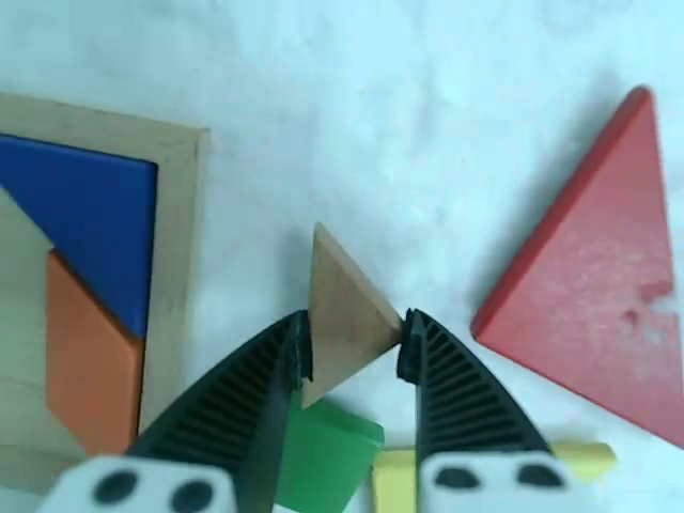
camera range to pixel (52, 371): 13 cm.
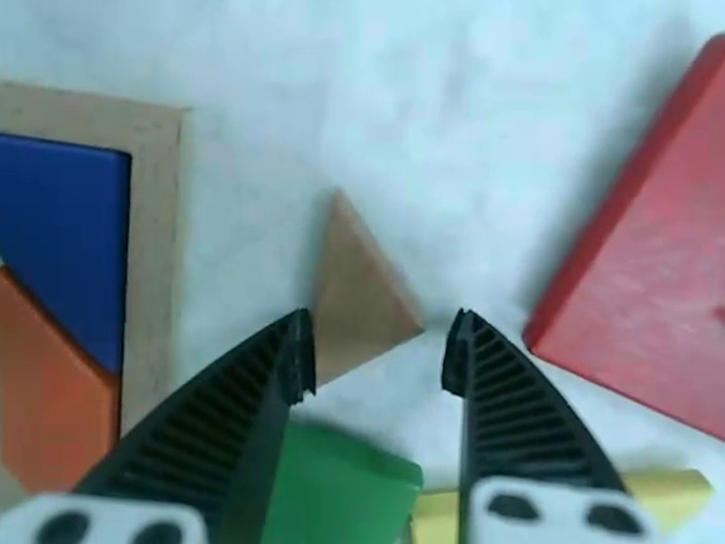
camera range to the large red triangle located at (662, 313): 11 cm.
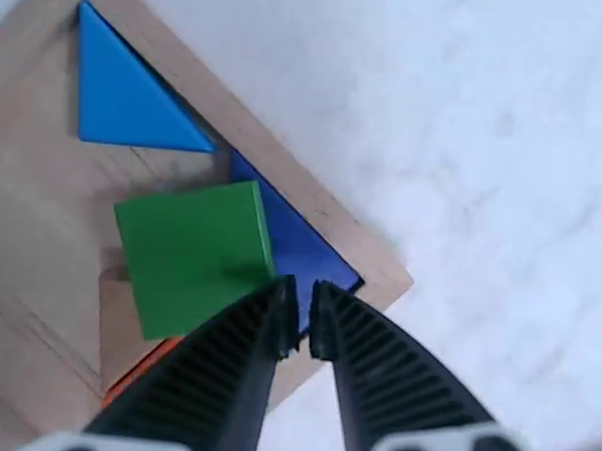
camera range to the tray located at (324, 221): 13 cm.
